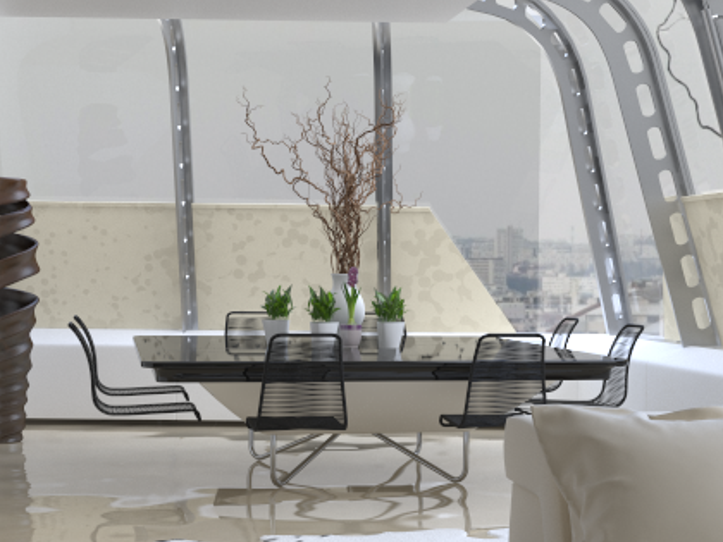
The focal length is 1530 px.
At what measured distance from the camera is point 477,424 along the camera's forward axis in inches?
295

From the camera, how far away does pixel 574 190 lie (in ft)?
38.9

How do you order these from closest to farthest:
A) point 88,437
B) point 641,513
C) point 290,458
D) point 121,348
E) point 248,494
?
point 641,513
point 248,494
point 290,458
point 88,437
point 121,348

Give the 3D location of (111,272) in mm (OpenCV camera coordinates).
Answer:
(-1953, 18, 12291)

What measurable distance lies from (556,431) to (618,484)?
227 mm

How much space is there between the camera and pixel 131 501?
8.05m

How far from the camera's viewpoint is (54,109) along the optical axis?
474 inches

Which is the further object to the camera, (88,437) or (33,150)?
(33,150)

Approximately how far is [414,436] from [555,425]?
8.02 m

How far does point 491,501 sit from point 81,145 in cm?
543

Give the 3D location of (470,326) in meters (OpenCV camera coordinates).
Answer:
(0.88, 0.44, 12.18)

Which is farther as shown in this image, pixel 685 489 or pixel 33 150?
pixel 33 150

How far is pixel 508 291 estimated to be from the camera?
12130 mm

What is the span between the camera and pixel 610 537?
3.03m

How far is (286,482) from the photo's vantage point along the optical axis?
28.2ft

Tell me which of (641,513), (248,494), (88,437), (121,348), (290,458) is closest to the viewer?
(641,513)

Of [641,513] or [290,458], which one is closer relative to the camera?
[641,513]

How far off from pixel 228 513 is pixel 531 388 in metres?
1.62

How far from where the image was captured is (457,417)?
309 inches

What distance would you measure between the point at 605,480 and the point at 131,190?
9411mm

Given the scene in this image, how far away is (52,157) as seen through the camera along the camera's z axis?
12.1m

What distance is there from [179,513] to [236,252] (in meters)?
4.70

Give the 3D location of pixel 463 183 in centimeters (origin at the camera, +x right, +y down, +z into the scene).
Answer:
(80, -68, 1191)
